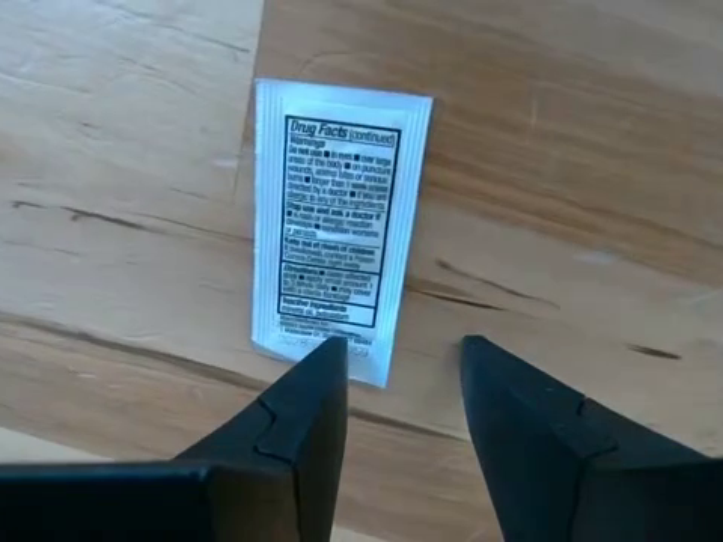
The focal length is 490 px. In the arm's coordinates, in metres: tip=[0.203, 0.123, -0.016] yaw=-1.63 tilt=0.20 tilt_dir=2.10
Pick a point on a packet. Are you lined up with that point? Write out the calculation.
Packet: at (341, 136)
Where the gripper would land: (412, 355)
Gap right in the picture ≈ -0.015 m
Gap up in the picture ≈ 0.048 m
Picture right, in the arm's axes = (cos(yaw), sin(yaw)) = (cos(-1.63), sin(-1.63)) = (-0.059, -0.998)
Picture up, in the arm's axes = (-sin(yaw), cos(yaw)) = (0.998, -0.059)
Move = gap right × picture right + gap up × picture up = -0.015 × (-0.059, -0.998) + 0.048 × (0.998, -0.059) = (0.049, 0.012) m
Target = tip + move = (0.203, 0.123) + (0.049, 0.012) = (0.252, 0.135) m
Distance to move = √(0.049² + 0.012²) = 0.050 m
Lined up (within 0.02 m)? 0.050 ≥ 0.02, so no
